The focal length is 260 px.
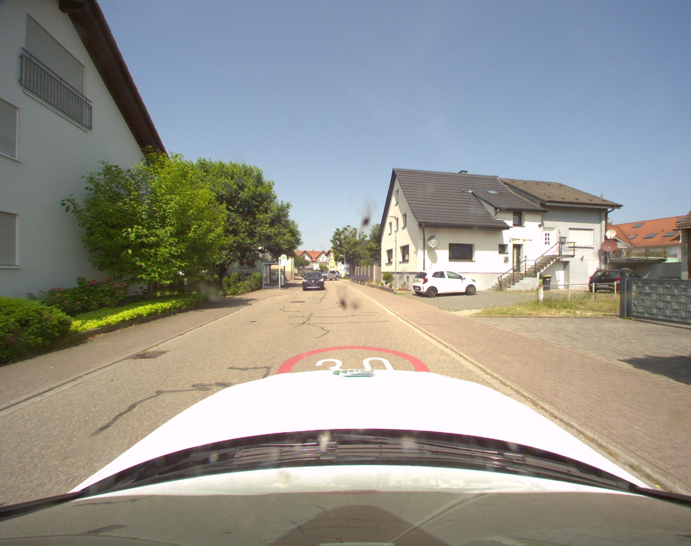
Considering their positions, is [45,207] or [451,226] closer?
[45,207]

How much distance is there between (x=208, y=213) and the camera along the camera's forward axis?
10.4m

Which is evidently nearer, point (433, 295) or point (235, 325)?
point (235, 325)

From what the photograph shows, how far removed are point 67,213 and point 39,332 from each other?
5386mm

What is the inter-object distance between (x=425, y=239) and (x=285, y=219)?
48.5ft

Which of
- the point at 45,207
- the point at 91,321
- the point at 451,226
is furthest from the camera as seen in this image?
the point at 451,226

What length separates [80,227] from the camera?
27.9 ft

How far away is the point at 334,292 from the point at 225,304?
797 cm

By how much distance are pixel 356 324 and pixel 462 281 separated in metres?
9.43

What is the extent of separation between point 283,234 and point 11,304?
2115 centimetres

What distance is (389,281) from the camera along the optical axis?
2135 centimetres

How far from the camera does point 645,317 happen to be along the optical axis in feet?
27.1

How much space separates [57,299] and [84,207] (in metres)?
3.62

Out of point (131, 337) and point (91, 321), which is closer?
point (131, 337)

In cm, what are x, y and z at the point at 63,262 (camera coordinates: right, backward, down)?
(-884, -796, -28)

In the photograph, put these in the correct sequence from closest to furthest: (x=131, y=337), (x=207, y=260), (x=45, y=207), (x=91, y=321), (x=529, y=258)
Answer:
(x=131, y=337)
(x=91, y=321)
(x=45, y=207)
(x=207, y=260)
(x=529, y=258)

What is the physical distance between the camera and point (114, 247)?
8.13 meters

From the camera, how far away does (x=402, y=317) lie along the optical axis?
8427 mm

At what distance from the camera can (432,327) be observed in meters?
6.86

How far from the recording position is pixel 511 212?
18156 mm

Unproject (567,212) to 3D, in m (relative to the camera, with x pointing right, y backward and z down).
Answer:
(16.10, -19.16, -4.33)

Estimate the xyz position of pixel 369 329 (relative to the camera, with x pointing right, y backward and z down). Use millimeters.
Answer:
(499, -6866, 1534)

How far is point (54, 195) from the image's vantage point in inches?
302
